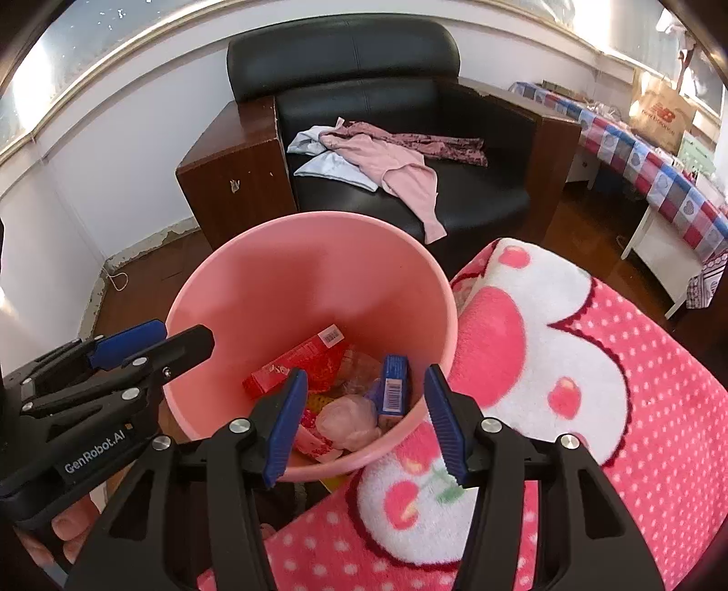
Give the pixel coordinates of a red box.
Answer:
(291, 363)

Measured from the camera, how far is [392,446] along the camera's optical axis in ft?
0.441

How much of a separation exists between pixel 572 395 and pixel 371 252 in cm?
21.4

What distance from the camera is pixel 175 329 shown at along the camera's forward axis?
0.629 ft

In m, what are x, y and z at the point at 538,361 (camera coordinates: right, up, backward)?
(0.129, -0.046, -0.177)

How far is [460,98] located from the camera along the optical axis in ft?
2.163

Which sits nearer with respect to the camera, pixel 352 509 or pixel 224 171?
pixel 352 509

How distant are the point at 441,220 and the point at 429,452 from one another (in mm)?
482

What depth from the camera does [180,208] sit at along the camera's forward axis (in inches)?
42.81

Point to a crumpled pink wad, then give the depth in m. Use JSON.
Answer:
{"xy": [348, 421], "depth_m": 0.266}

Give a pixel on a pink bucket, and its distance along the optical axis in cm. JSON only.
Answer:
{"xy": [314, 267], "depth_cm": 29.0}

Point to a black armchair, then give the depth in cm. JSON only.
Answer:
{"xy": [416, 113], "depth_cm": 76.8}

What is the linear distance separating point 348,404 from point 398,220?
1.211ft

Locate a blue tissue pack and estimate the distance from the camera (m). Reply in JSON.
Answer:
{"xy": [391, 387], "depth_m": 0.285}

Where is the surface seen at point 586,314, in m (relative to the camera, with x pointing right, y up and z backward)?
(0.196, -0.013, -0.191)

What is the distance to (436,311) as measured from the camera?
19.7cm

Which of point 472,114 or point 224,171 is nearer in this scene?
point 224,171

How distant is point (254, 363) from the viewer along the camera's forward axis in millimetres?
303

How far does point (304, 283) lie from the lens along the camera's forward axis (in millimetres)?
303

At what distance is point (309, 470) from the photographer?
0.123m

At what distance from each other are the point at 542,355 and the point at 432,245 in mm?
406
